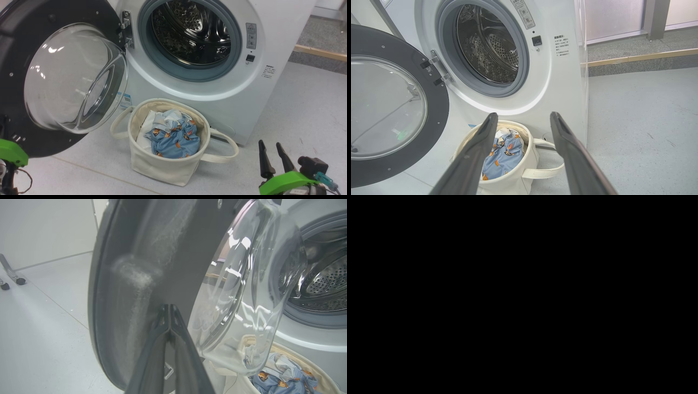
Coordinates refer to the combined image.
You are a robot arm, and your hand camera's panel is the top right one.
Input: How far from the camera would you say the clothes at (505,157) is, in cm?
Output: 41.7 cm
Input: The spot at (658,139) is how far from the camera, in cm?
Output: 50.1 cm
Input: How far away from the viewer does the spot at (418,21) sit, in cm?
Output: 42.1 cm
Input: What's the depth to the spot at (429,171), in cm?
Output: 71.4 cm
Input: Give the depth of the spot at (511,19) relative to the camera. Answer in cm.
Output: 32.6 cm
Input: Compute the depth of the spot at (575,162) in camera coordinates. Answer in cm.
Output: 6.4 cm
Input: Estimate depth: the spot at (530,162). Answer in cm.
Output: 40.6 cm
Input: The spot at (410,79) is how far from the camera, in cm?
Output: 43.1 cm
